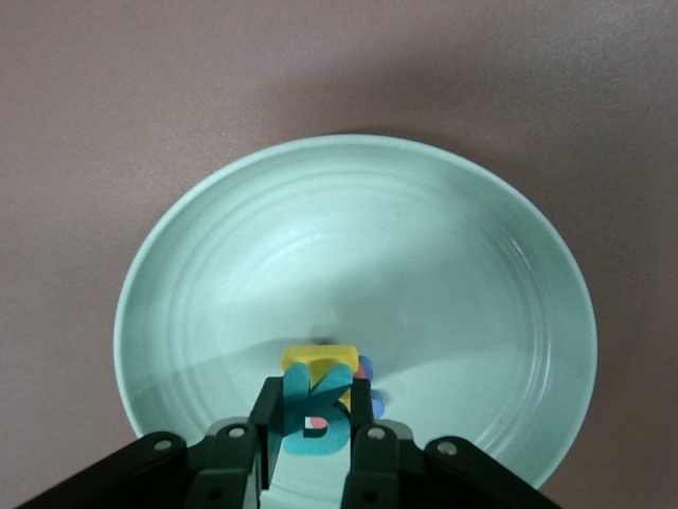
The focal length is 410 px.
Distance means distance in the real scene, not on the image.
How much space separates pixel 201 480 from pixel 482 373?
0.463 ft

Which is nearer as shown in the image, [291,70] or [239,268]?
[291,70]

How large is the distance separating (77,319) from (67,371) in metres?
0.03

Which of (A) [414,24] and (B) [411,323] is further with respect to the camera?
(B) [411,323]

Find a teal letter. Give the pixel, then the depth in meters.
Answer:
(314, 410), 0.147 meters

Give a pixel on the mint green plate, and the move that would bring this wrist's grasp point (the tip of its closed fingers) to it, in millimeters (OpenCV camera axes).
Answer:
(211, 265), offset (-47, -59, 16)

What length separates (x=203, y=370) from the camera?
19.6cm

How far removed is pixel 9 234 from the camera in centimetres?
18.6

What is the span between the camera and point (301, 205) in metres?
0.17

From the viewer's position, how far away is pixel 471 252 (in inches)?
6.88

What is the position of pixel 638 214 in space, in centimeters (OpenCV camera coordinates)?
(12.6, -1.9, 17.3)

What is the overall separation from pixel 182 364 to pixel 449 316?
126 millimetres

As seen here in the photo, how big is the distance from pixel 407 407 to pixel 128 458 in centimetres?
13.1

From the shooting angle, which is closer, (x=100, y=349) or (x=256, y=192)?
(x=256, y=192)

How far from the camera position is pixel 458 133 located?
16.7cm

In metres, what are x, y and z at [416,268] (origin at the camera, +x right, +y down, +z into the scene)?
(0.033, 0.004, 0.180)

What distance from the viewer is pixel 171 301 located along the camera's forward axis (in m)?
0.18

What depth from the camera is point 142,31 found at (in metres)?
0.16

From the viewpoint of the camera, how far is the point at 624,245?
0.18m
